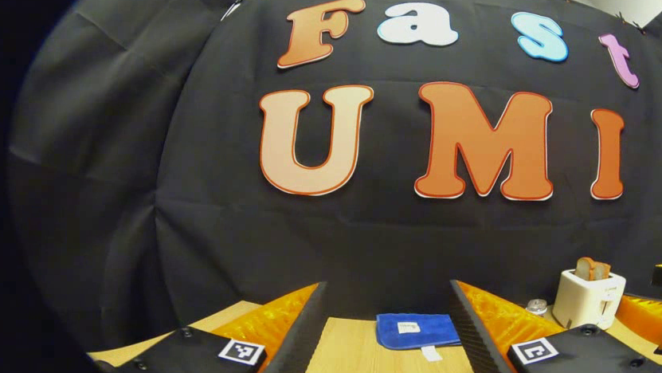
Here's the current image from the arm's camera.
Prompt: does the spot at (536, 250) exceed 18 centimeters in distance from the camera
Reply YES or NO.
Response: YES

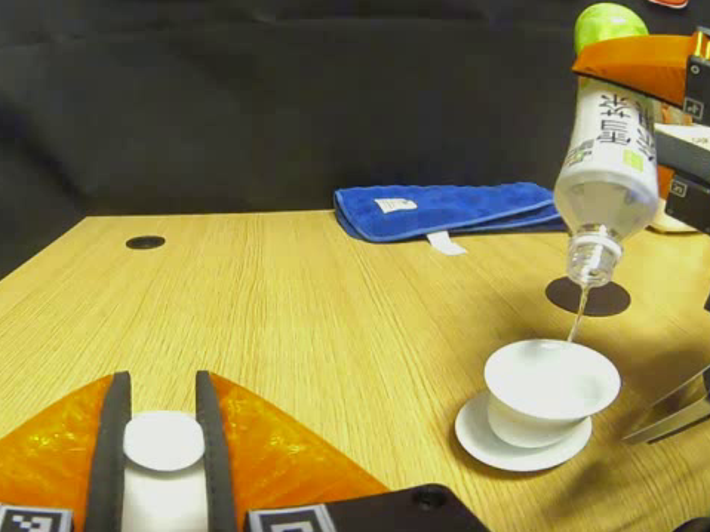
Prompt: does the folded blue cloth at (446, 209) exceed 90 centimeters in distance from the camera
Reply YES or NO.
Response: NO

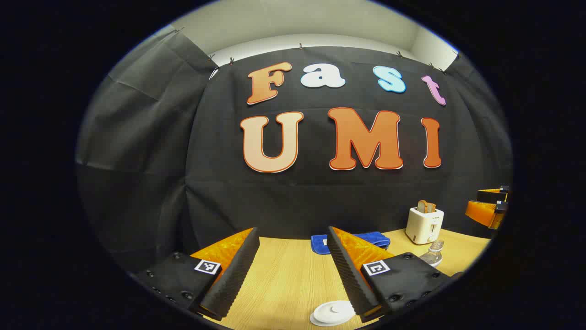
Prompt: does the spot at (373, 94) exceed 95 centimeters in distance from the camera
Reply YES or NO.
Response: NO

